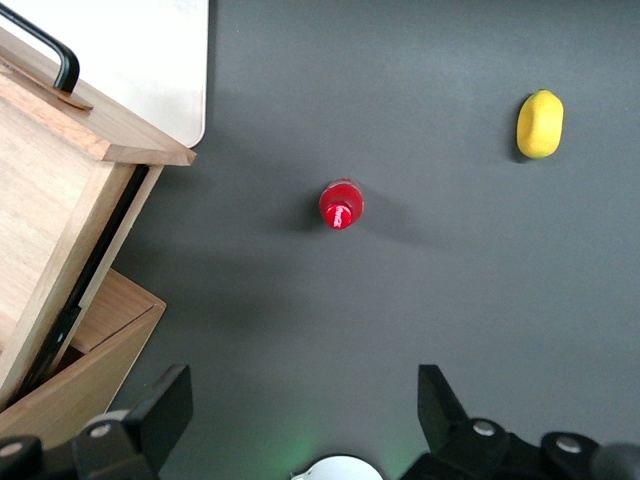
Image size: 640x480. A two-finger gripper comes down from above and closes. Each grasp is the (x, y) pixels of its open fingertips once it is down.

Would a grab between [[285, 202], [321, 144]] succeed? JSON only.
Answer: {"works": false, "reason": "misses"}

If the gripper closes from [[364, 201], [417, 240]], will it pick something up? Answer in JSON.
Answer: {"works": false, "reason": "misses"}

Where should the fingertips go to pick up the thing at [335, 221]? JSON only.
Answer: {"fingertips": [[318, 201], [368, 212]]}

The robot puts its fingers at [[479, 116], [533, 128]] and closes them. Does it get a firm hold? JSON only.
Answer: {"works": false, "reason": "finger_hits_object"}

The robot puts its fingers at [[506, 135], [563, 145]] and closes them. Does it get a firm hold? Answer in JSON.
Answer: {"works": true}

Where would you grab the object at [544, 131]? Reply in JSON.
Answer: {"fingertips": [[509, 124], [566, 126]]}

